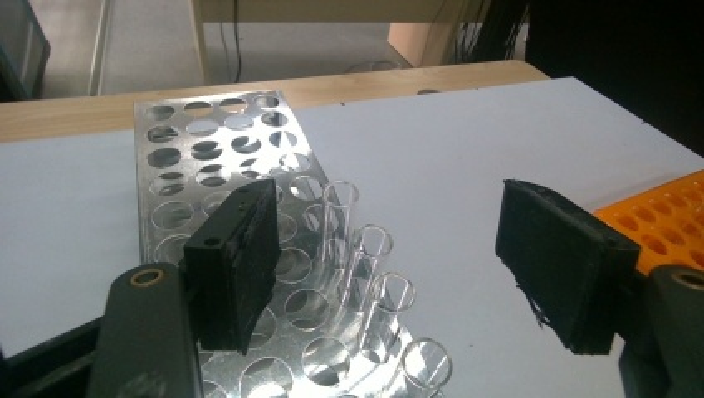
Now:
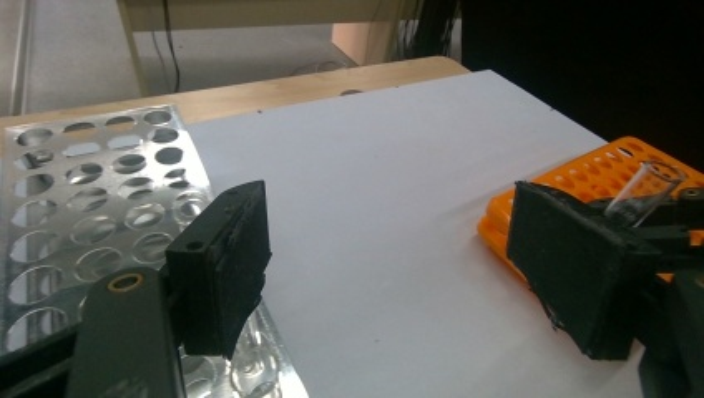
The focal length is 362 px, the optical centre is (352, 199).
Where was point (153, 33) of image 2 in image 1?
[221, 25]
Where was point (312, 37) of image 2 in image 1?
[369, 35]
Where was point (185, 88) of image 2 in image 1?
[245, 79]
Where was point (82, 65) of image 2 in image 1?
[152, 52]
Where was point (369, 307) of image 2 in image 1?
[461, 311]
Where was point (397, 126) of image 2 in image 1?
[480, 129]
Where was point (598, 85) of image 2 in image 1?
[683, 100]
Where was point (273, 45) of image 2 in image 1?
[329, 42]
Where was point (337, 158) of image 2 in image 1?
[422, 156]
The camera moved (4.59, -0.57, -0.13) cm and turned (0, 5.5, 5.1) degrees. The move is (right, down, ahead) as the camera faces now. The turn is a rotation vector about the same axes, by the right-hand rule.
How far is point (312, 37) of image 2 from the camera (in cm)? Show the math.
Match in image 1: (369, 35)
Lens distortion: small
Without the rotation = (369, 35) rotated by (0, -5.5, -5.1) degrees = (320, 35)
Shift in x = 320 - 312 = 8 px, too small to triangulate
Depth ≈ 229.1 cm
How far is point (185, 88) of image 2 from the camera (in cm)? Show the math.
Match in image 1: (245, 79)
Lens distortion: small
Without the rotation = (245, 79) rotated by (0, -5.5, -5.1) degrees = (195, 87)
Shift in x = 195 - 185 = 10 px
Pixels from centre = 195 - 352 = -157 px
Depth = (focal length * move right - pixels from centre * move ahead) / shift = (362 * 4.59 - (-157) * (-0.13)) / 10 = (1661.58 - 20.41) / 10 = 1641.17 / 10 = 164.1 cm
